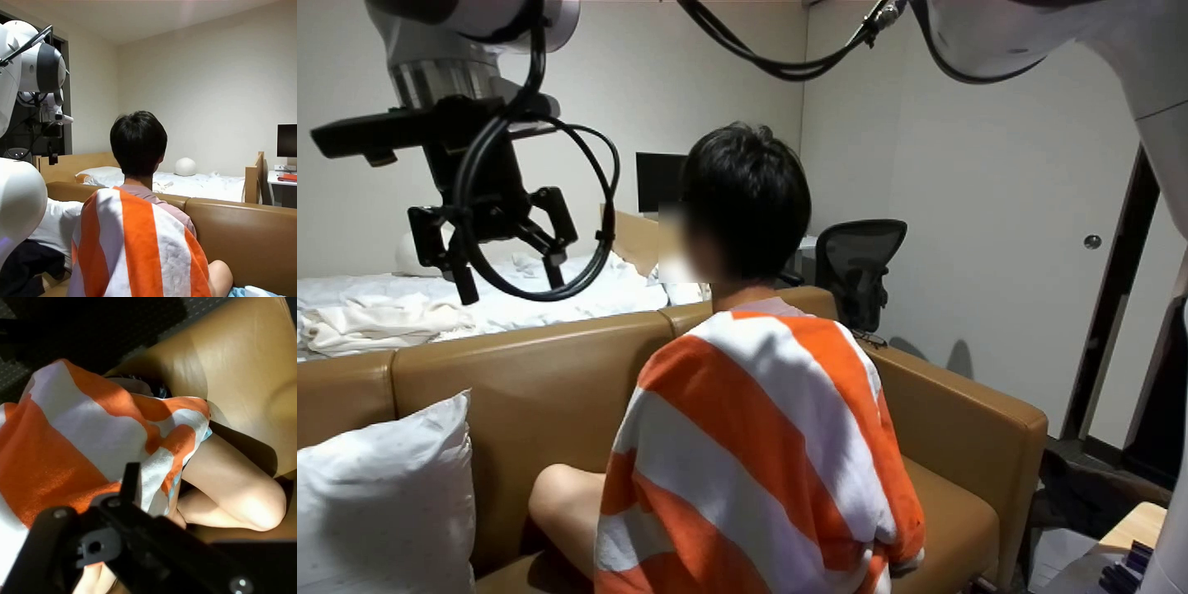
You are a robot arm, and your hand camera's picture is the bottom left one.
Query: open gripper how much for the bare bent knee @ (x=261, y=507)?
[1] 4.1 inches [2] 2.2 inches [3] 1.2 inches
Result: 1
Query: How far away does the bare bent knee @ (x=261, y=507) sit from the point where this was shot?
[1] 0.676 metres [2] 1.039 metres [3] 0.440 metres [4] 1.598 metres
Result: 1
